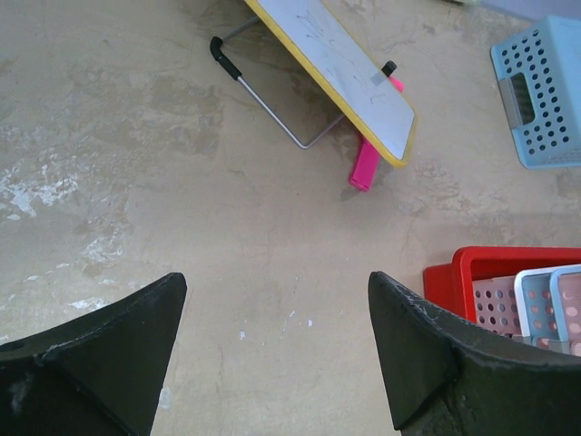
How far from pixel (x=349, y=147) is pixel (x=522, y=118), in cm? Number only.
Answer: 30.6
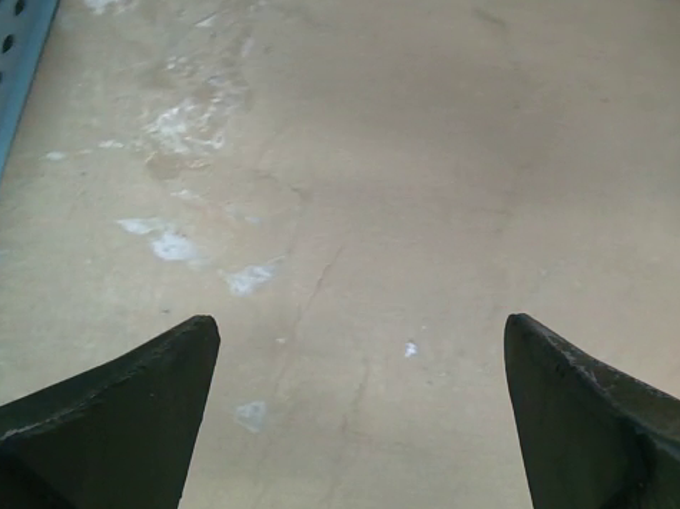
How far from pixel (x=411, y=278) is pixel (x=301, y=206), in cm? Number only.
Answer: 6.4
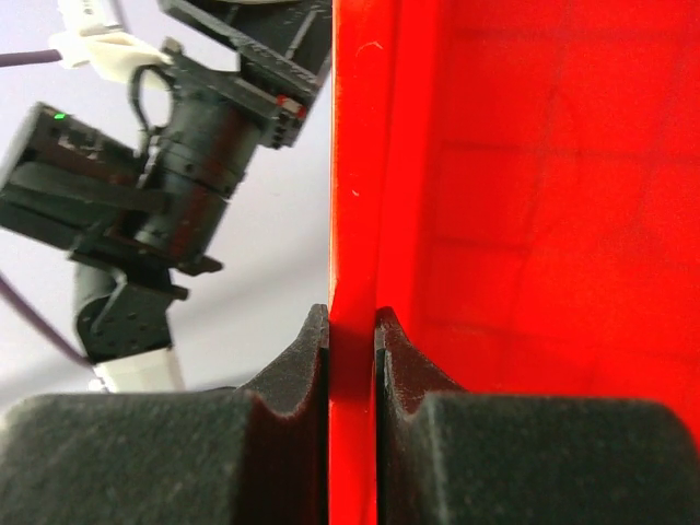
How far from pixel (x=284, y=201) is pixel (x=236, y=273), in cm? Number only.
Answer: 14.2
